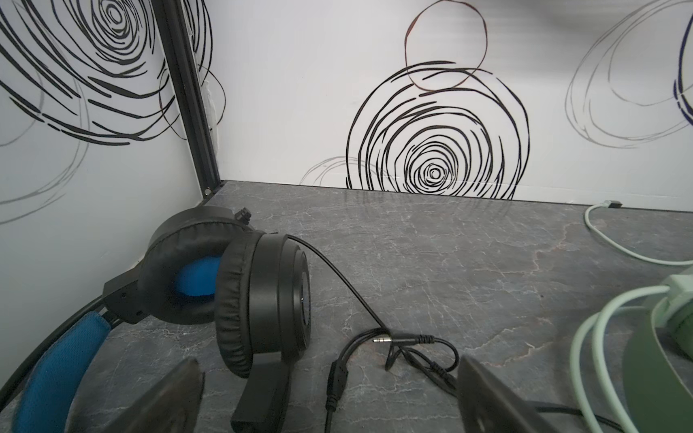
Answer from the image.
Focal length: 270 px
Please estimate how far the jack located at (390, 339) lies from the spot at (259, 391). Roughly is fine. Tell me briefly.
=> 131 mm
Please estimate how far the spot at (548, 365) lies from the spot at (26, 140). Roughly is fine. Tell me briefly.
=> 514 mm
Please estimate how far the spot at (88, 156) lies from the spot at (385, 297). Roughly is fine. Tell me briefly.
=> 374 mm
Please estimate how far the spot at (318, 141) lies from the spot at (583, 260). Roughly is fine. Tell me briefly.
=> 419 mm
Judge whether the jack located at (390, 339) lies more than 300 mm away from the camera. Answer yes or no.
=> No
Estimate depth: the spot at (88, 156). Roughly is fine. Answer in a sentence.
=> Its depth is about 300 mm.
